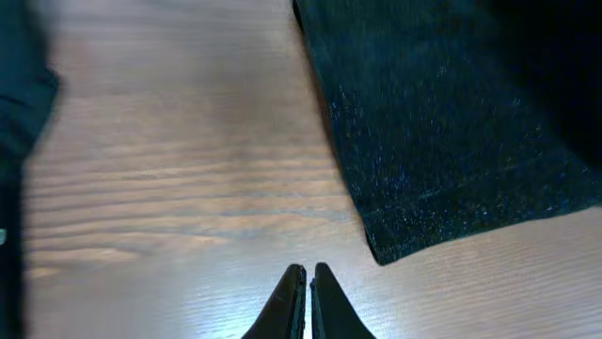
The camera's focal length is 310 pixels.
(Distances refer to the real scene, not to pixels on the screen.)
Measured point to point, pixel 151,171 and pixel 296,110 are 139 mm apart.
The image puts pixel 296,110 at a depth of 287 mm.
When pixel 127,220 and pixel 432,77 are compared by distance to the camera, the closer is pixel 127,220.
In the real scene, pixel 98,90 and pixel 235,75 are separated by 120 mm, point to point.
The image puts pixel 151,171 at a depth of 261 mm.
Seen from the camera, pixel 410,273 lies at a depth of 277 mm.
